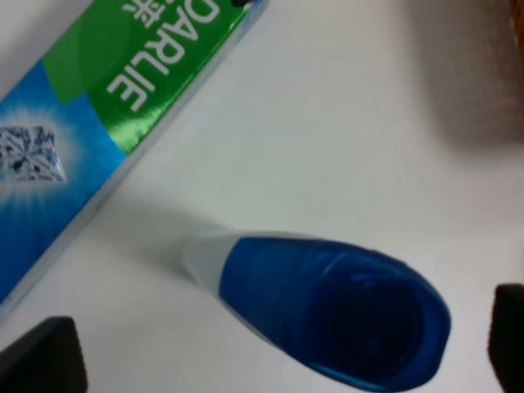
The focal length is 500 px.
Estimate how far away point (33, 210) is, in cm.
21.0
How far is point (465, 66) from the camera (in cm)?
31.9
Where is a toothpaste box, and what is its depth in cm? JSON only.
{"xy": [98, 114], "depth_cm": 22.1}
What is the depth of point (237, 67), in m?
0.281
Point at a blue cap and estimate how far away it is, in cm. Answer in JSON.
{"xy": [336, 308], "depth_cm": 11.2}
